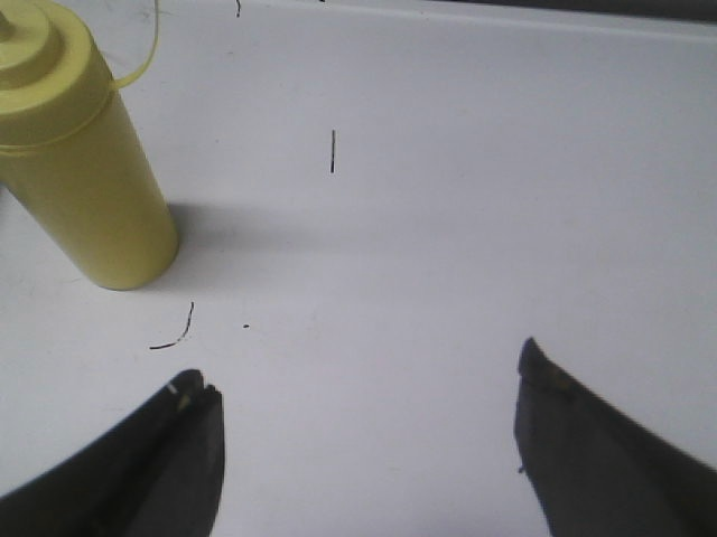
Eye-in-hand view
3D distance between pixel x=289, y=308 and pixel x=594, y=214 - 23 cm
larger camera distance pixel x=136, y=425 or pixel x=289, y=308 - Pixel x=289, y=308
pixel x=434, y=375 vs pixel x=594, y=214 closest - Pixel x=434, y=375
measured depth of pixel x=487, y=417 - 33 cm
